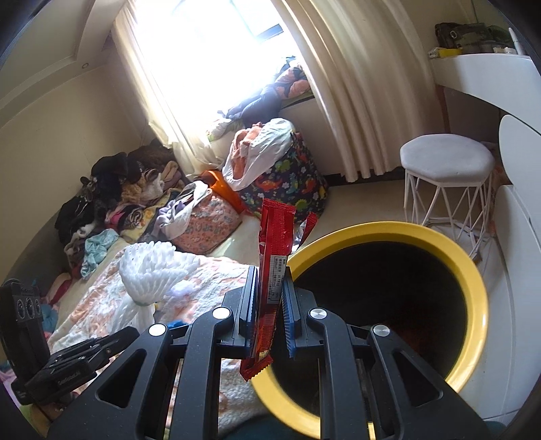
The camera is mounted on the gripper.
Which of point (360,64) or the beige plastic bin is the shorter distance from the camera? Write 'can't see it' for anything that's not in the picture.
can't see it

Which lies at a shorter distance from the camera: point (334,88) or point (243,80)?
point (334,88)

